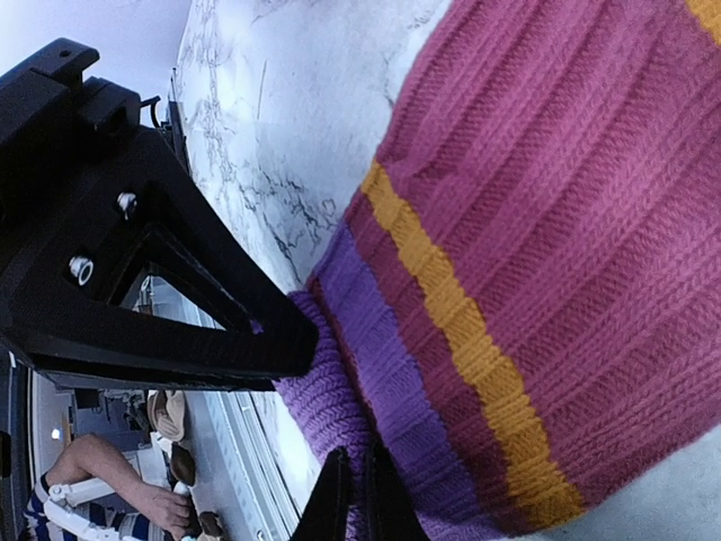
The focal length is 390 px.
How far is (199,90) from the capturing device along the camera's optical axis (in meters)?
0.299

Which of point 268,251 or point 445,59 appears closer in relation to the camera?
point 445,59

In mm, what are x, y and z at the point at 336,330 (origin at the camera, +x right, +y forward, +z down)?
(-4, 105, 17)

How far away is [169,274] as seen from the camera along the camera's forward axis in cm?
11.8

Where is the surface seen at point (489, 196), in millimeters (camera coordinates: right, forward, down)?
(23, 62, -12)

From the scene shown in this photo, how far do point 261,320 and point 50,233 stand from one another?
5.8cm

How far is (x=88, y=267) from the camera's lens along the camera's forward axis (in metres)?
0.077

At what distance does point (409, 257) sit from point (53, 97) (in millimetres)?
88

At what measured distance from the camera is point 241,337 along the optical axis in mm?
95

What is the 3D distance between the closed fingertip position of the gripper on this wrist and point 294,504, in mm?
90

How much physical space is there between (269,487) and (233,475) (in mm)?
72

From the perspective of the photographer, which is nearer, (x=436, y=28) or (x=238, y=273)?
(x=436, y=28)

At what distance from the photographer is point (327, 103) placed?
0.375 ft

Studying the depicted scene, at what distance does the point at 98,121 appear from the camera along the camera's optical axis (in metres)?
0.075

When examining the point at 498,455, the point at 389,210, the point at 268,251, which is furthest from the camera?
the point at 268,251

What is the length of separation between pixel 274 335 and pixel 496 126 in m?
0.073

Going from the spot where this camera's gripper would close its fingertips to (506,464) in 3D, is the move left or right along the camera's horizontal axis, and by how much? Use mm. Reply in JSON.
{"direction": "right", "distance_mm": 26}

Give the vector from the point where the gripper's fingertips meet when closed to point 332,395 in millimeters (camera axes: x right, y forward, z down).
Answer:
(-6, 4, -19)

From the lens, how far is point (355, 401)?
0.097m

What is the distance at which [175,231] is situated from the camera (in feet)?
0.336

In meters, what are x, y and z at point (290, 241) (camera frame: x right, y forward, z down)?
(-0.022, 0.139, -0.010)

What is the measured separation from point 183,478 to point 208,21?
0.516m

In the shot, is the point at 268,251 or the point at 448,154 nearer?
the point at 448,154

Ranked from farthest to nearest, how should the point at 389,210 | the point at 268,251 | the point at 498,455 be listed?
the point at 268,251, the point at 389,210, the point at 498,455

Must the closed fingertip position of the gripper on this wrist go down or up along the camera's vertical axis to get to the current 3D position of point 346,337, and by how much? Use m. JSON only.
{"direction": "up", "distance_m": 0.034}

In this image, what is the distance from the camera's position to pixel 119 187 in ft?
0.276

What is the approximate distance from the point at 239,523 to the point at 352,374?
9.86 inches
